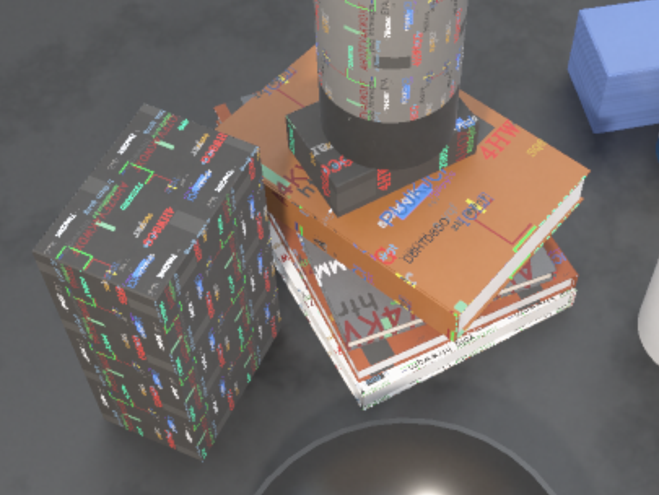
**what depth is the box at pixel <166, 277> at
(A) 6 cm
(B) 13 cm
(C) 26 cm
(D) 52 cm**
(D) 52 cm

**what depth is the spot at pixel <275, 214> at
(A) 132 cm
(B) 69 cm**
(B) 69 cm

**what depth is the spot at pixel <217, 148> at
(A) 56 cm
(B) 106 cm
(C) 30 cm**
(A) 56 cm

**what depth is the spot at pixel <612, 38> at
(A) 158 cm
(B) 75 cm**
(B) 75 cm

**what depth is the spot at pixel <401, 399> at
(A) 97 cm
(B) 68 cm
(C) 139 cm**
(B) 68 cm

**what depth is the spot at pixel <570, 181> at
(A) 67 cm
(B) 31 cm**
(A) 67 cm

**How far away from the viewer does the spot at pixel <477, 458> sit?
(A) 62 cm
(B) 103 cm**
(A) 62 cm

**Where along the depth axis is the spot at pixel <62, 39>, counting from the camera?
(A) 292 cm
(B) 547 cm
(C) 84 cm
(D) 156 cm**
(C) 84 cm

